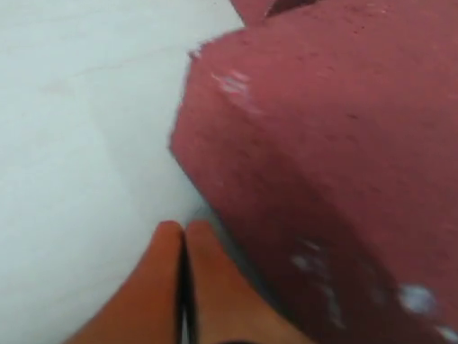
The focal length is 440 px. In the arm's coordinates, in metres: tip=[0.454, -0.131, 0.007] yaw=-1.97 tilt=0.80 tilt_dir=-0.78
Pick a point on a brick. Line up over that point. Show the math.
Brick: pixel (320, 133)
Going straight down, the gripper lands at: (160, 263)
Offset right in the image ≈ 0.016 m
Offset up in the image ≈ 0.023 m
Image right, in the arm's axes = (cos(yaw), sin(yaw)) = (cos(-1.97), sin(-1.97)) = (-0.389, -0.921)
Image up, in the arm's axes = (-sin(yaw), cos(yaw)) = (0.921, -0.389)
Move = offset right × image right + offset up × image up = 0.016 × (-0.389, -0.921) + 0.023 × (0.921, -0.389) = (0.015, -0.024) m
New position = tip + move = (0.454, -0.131) + (0.015, -0.024) = (0.469, -0.155) m
Length of the move = √(0.015² + (-0.024)²) = 0.028 m
Already lined up (within 0.02 m)? 0.028 ≥ 0.02, so no
